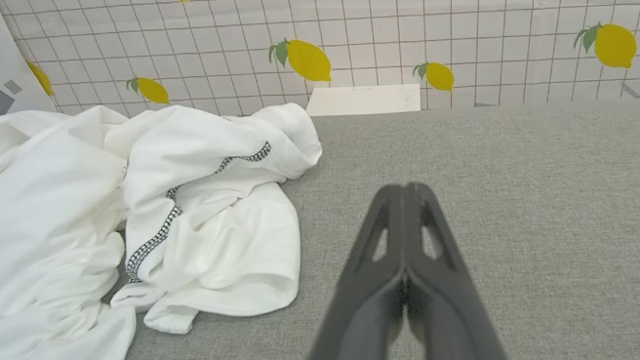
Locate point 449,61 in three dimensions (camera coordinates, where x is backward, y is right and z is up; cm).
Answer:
(-88.9, 25.1, 23.1)

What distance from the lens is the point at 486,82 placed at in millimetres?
902

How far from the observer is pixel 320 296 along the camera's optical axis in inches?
10.85

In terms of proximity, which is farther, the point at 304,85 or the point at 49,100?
the point at 49,100

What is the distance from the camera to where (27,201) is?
0.289 metres

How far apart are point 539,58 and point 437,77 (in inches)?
7.77

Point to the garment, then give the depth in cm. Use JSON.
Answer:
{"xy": [55, 260], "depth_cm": 28.5}

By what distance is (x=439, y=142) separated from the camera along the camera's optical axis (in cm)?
38.1

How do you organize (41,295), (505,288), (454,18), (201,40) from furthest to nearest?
(201,40), (454,18), (41,295), (505,288)

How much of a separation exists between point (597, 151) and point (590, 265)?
12.4 cm

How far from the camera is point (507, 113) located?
0.416 m

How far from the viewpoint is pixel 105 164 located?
0.311 m

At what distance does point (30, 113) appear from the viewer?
0.339 metres

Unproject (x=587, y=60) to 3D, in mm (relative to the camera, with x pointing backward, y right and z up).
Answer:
(-840, 513, 230)

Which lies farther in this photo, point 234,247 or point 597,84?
point 597,84

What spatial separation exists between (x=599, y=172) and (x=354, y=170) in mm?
180

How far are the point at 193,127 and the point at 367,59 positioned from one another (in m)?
0.667

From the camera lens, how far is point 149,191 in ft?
0.950
